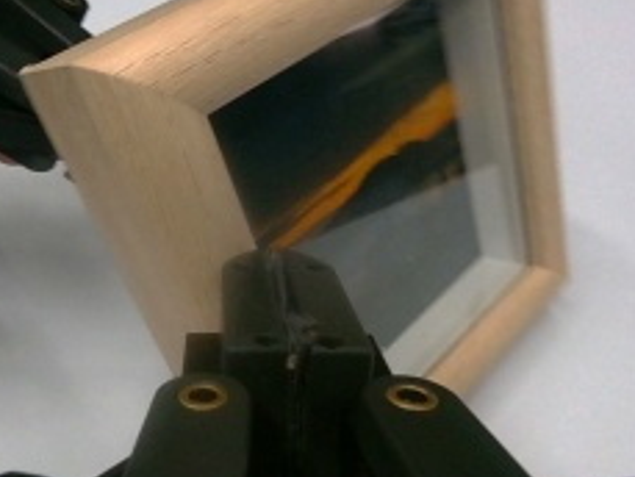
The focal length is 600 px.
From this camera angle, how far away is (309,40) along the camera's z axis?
0.352ft

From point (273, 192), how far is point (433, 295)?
0.080 meters

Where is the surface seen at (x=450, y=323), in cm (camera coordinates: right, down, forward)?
(3.7, 2.5, 18.2)

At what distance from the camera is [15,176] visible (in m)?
0.247

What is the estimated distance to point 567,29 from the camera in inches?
13.47

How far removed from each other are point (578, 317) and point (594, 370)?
0.065 ft

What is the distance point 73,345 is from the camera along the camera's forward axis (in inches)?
7.41

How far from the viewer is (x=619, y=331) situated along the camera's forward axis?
20.4 centimetres

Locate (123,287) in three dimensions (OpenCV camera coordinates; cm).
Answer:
(-6.9, 1.7, 20.6)

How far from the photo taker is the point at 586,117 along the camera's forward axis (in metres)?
0.285

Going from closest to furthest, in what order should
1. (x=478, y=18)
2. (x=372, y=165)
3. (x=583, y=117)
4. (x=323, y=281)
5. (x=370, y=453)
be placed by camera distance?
(x=370, y=453), (x=323, y=281), (x=372, y=165), (x=478, y=18), (x=583, y=117)

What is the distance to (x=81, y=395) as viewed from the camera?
17.5cm

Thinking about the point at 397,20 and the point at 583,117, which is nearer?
the point at 397,20

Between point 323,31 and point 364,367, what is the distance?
0.207 ft

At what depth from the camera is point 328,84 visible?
0.412 ft

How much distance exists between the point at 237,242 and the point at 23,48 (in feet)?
0.285

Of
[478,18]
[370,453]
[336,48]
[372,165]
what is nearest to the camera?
[370,453]

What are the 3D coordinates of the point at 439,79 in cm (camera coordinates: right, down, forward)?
(3.0, -4.1, 16.6)

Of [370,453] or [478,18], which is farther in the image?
[478,18]

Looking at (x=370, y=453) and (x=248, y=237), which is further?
(x=248, y=237)

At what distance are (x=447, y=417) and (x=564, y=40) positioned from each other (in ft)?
1.014

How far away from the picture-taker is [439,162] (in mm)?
172

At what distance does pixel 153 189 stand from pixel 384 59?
72mm
